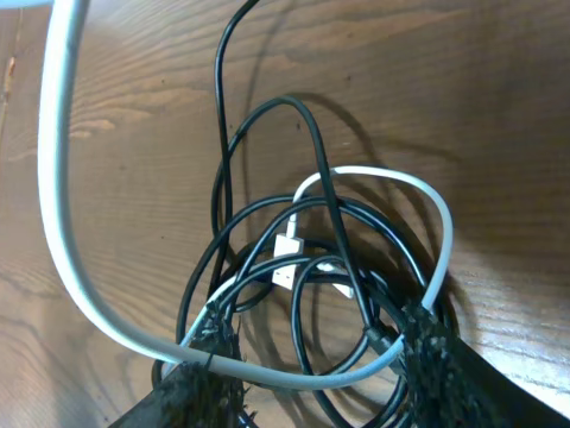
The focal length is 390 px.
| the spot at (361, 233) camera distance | 184 millimeters |
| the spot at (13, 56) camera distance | 762 millimeters |
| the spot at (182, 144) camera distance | 306 millimeters |
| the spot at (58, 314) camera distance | 440 millimeters |
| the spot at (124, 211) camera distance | 361 millimeters |
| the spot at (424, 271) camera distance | 160 millimeters |
